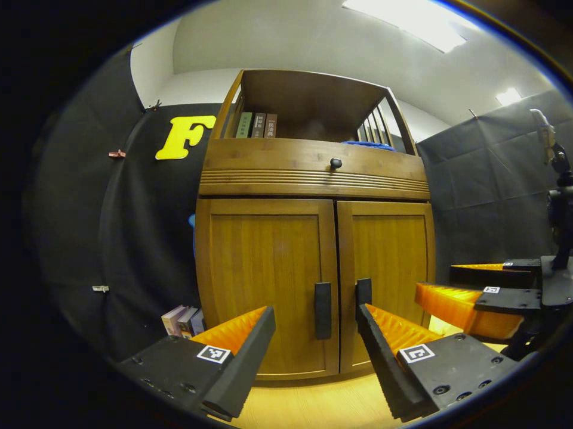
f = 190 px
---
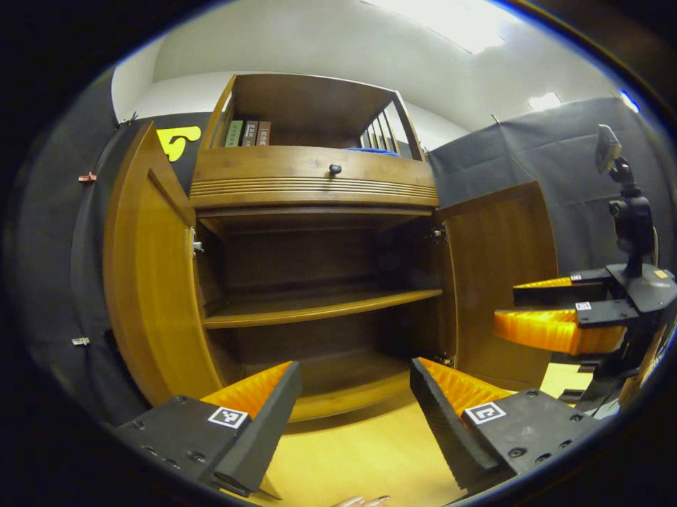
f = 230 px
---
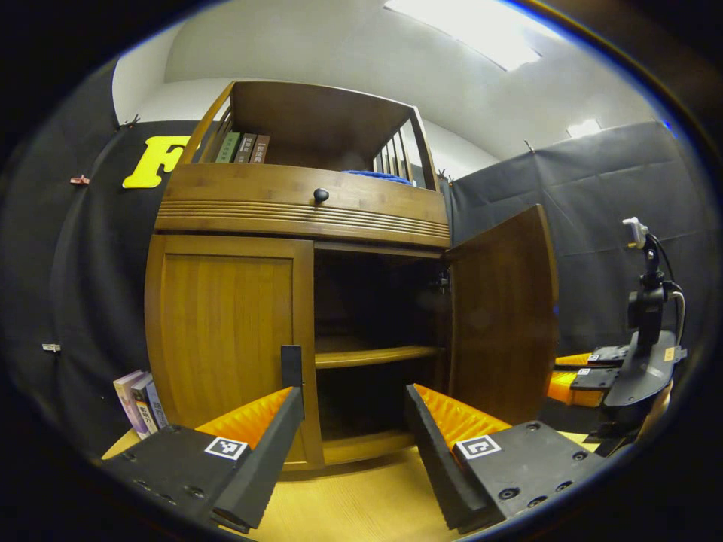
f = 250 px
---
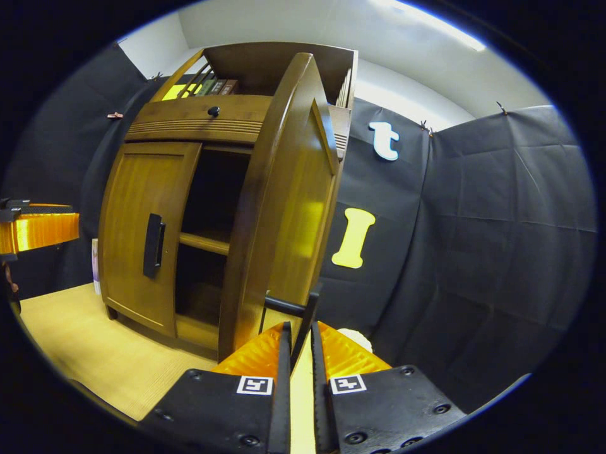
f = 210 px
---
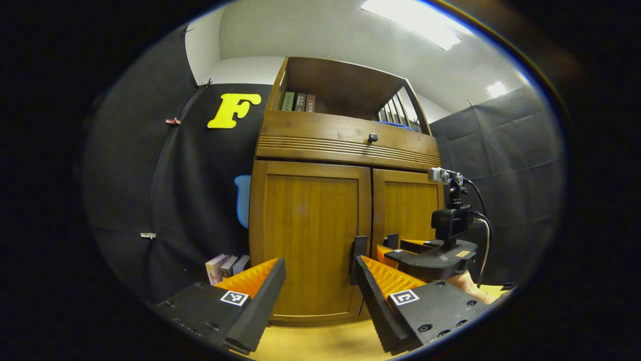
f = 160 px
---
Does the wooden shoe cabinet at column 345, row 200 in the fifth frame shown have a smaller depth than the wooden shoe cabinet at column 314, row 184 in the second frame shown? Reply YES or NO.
YES
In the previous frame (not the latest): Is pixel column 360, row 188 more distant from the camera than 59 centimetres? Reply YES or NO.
YES
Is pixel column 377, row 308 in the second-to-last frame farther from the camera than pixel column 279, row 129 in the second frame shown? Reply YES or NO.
YES
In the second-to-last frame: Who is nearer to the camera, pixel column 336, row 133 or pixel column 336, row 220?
pixel column 336, row 133
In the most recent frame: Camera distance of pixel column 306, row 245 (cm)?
33.4 centimetres
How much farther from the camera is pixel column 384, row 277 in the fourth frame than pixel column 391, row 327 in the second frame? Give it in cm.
19.4 centimetres
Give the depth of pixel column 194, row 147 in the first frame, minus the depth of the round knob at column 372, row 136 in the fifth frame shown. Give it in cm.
44.9 centimetres
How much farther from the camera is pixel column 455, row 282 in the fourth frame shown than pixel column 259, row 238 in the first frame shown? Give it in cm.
28.1 centimetres
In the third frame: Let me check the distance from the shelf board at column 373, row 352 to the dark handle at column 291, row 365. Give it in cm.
20.1 centimetres
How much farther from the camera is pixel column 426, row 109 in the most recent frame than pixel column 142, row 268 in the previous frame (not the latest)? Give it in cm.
152.1 centimetres
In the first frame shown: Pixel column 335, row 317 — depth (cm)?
33.1 centimetres
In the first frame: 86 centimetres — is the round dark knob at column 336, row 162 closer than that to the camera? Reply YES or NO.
YES
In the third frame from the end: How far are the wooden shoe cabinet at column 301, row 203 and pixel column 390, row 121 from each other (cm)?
60.1 centimetres
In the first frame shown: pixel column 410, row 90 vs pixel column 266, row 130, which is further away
pixel column 410, row 90
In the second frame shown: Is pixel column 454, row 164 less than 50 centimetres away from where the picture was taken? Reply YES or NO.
NO
